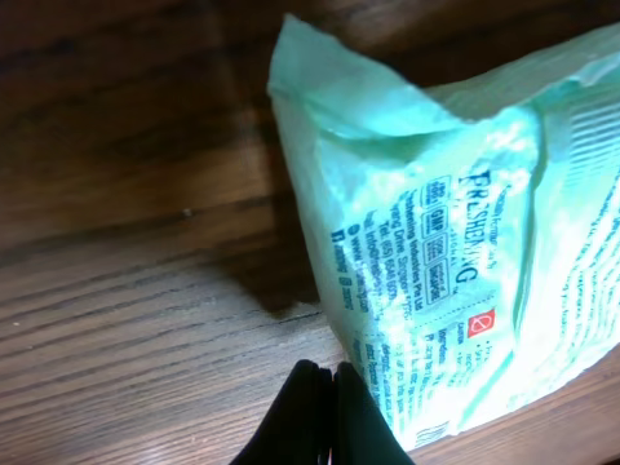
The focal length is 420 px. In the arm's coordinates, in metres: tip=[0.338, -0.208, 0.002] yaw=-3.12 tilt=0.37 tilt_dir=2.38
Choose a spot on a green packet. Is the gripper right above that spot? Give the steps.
Green packet: at (516, 193)
Where the gripper would land: (307, 340)
Error right in the image ≈ 0.024 m
Error up in the image ≈ 0.055 m
Image right, in the arm's axes = (cos(yaw), sin(yaw)) = (cos(-3.12), sin(-3.12)) = (-1.000, -0.022)
Image up, in the arm's axes = (-sin(yaw), cos(yaw)) = (0.022, -1.000)
Move = error right × image right + error up × image up = 0.024 × (-1.000, -0.022) + 0.055 × (0.022, -1.000) = (-0.023, -0.056) m
New position = tip + move = (0.338, -0.208) + (-0.023, -0.056) = (0.315, -0.264) m
Distance to move = √((-0.023)² + (-0.056)²) = 0.061 m
Lined up (within 0.02 m)? 0.061 ≥ 0.02, so no
